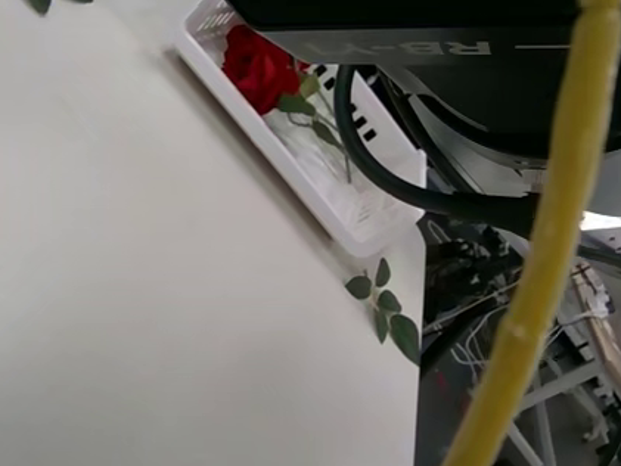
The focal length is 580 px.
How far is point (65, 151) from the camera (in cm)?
43.4
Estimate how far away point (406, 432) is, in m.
0.619
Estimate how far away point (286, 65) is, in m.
0.776
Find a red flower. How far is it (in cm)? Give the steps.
Location: (261, 72)
Endpoints: (230, 32), (281, 93)
Apparent span = sqrt((281 - 230)^2 + (93 - 32)^2) = 80 px
Real span ≈ 10.7 cm
Distance from the camera = focal length * real span / apparent span = 580 * 10.7 / 80 = 77.6 cm
